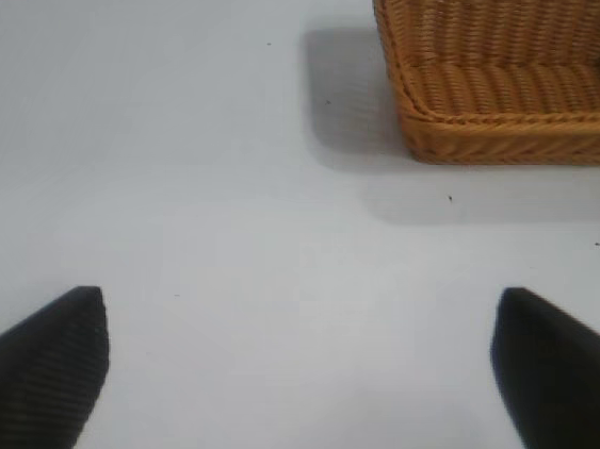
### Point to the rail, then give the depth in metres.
Not in the image.

